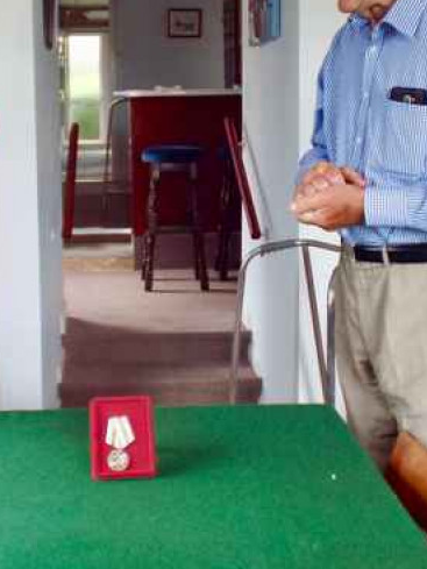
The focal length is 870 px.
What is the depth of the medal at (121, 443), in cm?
127.2
